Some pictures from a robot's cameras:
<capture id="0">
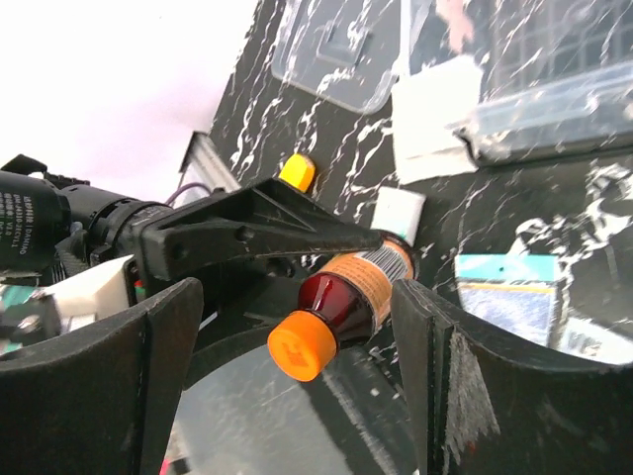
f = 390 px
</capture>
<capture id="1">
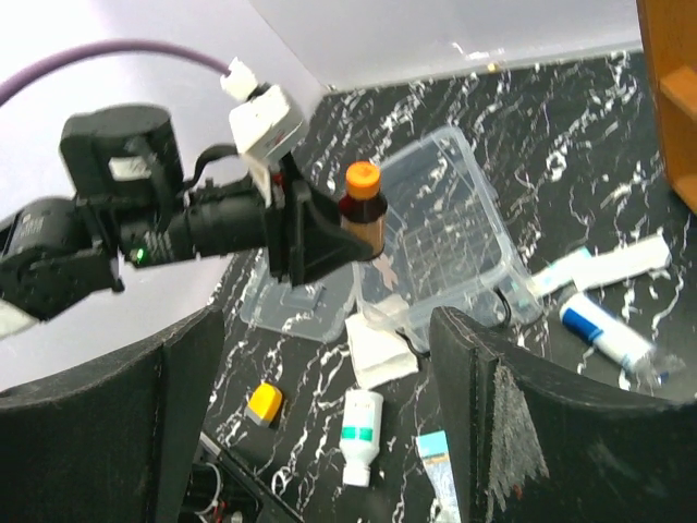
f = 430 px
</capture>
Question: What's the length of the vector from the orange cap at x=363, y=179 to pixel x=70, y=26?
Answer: 0.602m

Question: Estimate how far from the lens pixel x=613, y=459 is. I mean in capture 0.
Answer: 0.046m

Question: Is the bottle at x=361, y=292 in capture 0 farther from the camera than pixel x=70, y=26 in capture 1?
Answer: No

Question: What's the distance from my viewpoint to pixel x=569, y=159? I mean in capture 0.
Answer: 0.300m

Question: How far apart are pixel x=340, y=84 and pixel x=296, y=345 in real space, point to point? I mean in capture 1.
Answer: 0.593m

